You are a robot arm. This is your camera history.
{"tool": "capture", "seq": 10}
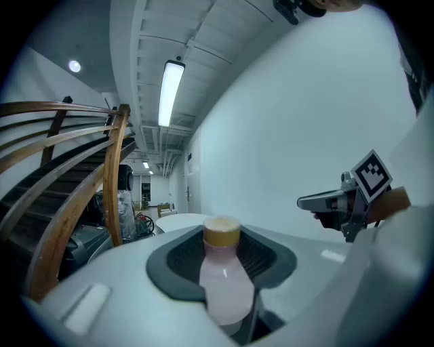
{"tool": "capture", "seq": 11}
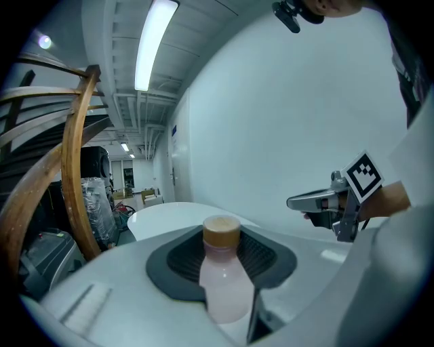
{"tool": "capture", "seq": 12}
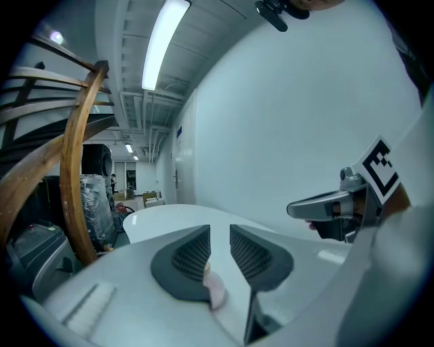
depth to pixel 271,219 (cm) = 42
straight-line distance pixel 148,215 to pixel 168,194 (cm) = 206
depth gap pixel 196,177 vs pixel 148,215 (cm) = 44
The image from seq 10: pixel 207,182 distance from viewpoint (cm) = 127
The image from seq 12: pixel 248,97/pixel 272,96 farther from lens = pixel 248,97
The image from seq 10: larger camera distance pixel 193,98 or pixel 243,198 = pixel 193,98
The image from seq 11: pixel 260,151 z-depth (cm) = 46
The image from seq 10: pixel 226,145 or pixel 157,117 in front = pixel 226,145
